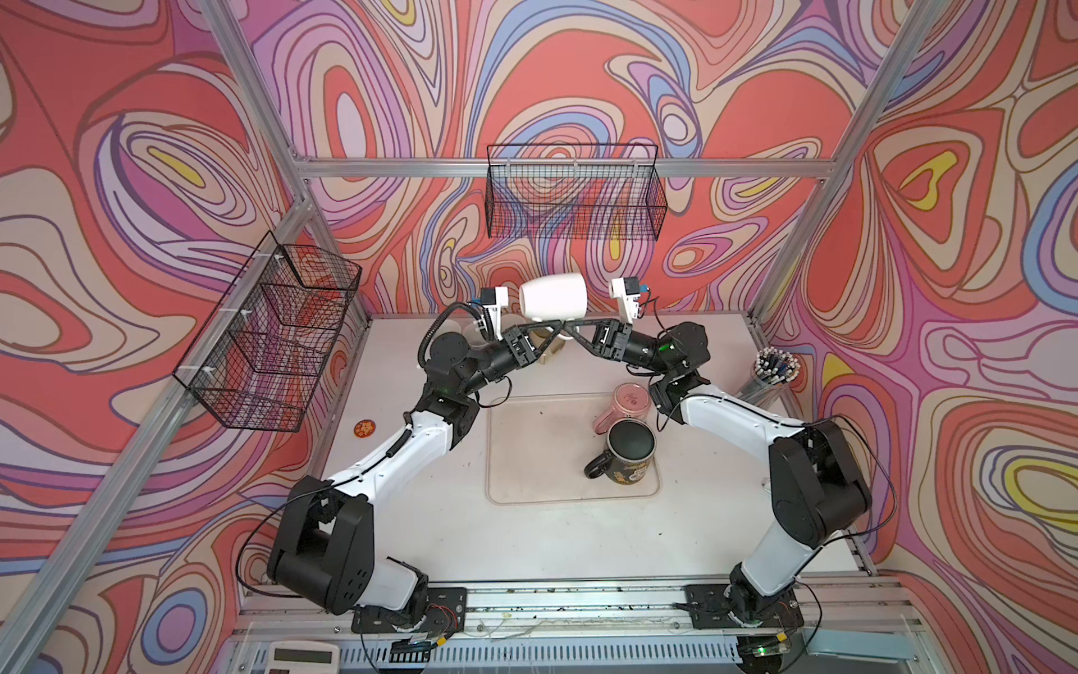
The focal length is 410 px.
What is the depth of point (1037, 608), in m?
0.559
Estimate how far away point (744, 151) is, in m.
0.919
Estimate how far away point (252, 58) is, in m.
0.755
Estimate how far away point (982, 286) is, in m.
0.621
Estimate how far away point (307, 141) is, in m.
0.877
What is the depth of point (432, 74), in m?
0.800
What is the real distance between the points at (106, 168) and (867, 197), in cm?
127.1
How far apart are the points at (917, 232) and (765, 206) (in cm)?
34.0
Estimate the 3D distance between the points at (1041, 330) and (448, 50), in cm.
102.5
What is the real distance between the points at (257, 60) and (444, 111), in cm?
34.1
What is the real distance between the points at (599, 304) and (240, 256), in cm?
88.3
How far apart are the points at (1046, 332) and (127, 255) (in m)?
1.234
